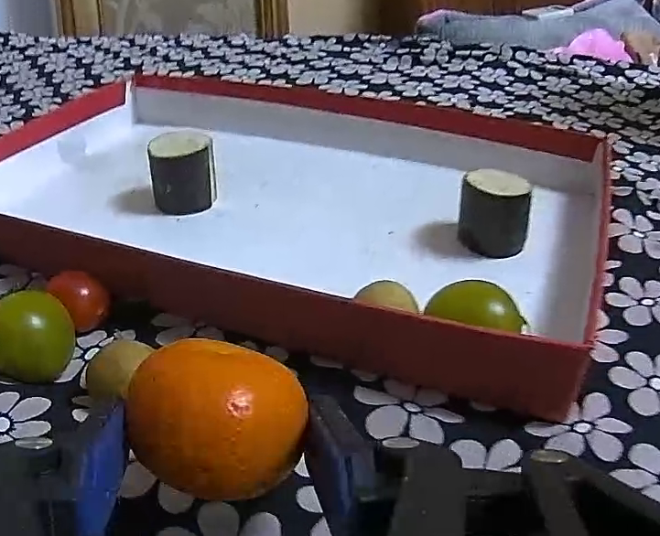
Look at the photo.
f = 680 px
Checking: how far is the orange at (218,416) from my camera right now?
Its depth is about 120 mm.
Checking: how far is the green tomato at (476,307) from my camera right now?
Its depth is about 227 mm.
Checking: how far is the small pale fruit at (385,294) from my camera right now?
Its depth is about 238 mm.
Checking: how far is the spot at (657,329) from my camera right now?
Its depth is about 262 mm.
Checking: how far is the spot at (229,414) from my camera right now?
Its depth is about 120 mm.
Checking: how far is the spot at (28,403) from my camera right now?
Its depth is about 214 mm.
